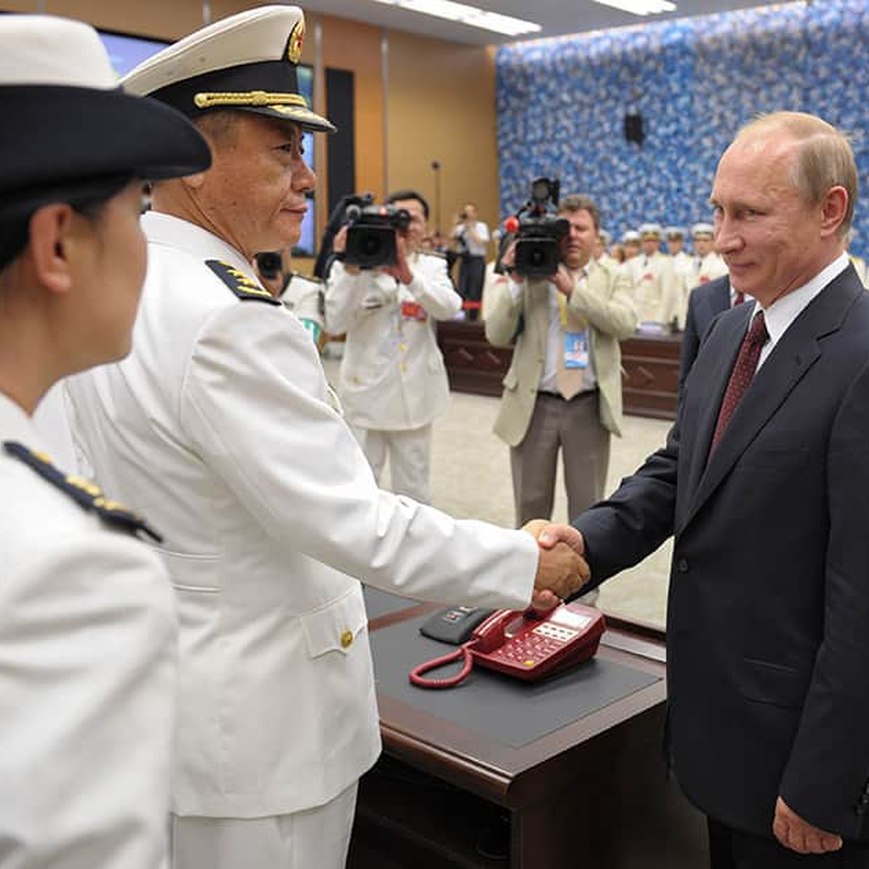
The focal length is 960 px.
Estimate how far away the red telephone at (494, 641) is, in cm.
171.2
